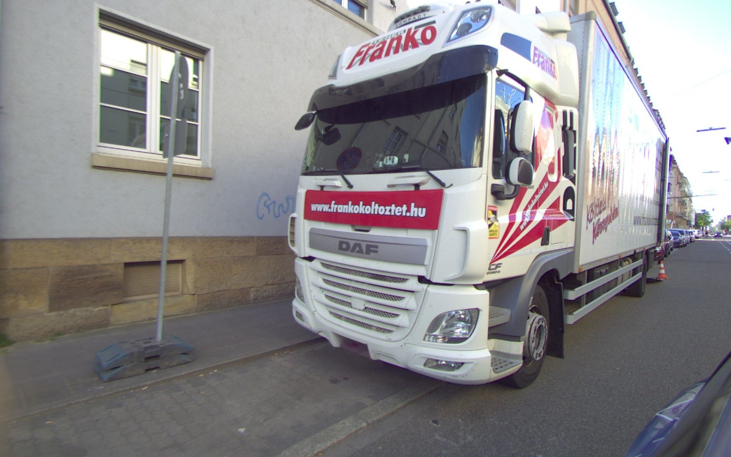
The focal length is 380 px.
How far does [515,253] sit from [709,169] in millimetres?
63229

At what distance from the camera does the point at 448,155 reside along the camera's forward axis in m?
3.01

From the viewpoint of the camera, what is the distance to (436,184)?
3.08 metres

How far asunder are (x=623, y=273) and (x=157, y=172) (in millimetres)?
8061

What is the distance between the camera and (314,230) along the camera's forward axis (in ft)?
13.0

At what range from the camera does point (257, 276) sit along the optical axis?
640 centimetres

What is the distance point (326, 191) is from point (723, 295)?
10.2 metres

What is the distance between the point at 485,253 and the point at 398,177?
0.93 m

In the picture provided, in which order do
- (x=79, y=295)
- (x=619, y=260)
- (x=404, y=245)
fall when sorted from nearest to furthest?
1. (x=404, y=245)
2. (x=79, y=295)
3. (x=619, y=260)

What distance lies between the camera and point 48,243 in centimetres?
436

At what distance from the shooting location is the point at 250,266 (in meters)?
6.31

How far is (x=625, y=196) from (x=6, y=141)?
27.6 feet

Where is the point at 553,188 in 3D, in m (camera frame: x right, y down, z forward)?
(1.94, -0.40, 3.97)

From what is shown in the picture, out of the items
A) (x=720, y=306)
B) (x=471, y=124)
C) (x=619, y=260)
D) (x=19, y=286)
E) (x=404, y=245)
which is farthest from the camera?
(x=720, y=306)

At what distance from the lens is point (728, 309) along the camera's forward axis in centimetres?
742

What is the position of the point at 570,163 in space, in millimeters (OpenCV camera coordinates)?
(2386, -721, 4475)

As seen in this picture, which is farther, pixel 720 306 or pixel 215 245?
pixel 720 306

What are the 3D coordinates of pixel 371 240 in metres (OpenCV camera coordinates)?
(0.05, 0.10, 3.43)

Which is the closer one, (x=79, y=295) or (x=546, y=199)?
(x=546, y=199)

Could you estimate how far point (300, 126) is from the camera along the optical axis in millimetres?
4006

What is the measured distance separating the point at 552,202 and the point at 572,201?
0.45m

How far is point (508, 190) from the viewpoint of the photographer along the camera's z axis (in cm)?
315

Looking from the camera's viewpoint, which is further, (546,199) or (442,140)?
(546,199)
